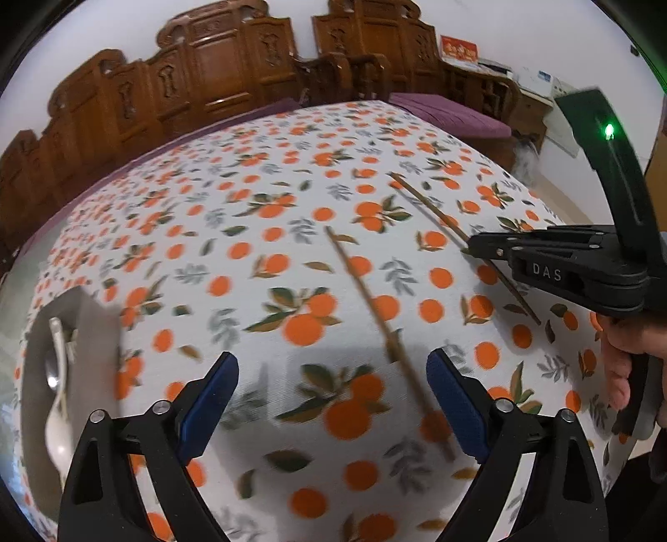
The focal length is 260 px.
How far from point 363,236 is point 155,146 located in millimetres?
1187

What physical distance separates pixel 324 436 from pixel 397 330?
0.084 m

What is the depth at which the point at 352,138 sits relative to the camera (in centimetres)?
36.5

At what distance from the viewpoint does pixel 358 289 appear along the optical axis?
0.191m

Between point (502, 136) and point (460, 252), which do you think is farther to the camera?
point (502, 136)

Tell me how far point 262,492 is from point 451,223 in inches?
10.64

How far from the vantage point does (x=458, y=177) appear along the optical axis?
0.286 metres

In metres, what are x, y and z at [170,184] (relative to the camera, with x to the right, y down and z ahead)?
(-0.261, -0.160, 0.329)

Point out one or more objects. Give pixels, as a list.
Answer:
- metal tray (89,317)

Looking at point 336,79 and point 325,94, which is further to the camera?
point 325,94

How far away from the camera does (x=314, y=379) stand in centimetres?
15.3

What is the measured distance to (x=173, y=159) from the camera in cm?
39.8

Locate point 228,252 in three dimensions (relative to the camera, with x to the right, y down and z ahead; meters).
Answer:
(-0.097, -0.029, 0.223)

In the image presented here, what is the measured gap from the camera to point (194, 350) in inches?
6.52

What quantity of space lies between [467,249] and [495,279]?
1.55 inches

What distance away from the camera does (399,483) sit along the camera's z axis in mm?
110

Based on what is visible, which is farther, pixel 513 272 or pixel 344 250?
pixel 344 250

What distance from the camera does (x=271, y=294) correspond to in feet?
0.632
